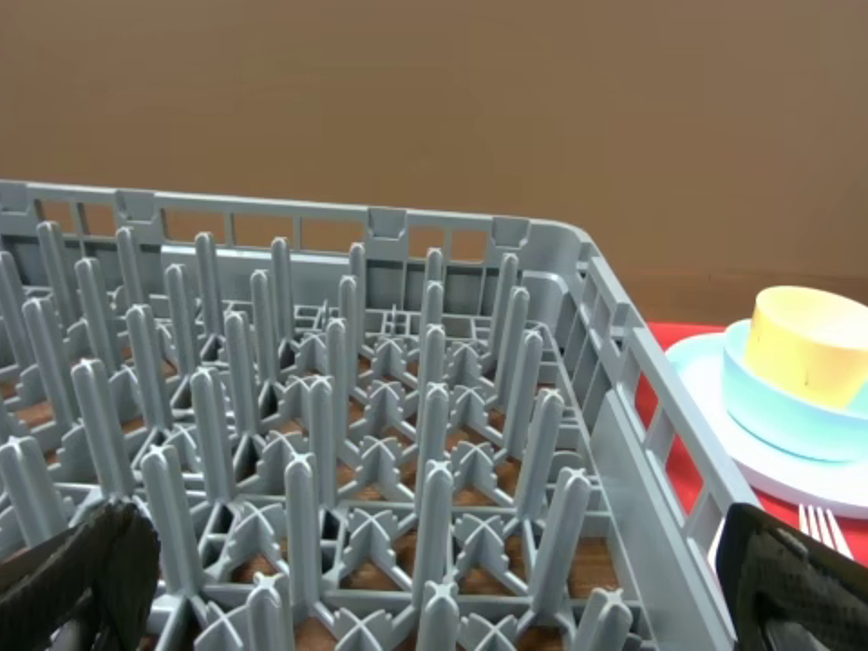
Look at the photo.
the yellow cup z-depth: 12.6 inches
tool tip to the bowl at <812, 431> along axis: 7.9 inches
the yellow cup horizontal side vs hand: right
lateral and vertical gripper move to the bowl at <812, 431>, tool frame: 8.4 inches right, 5.0 inches down
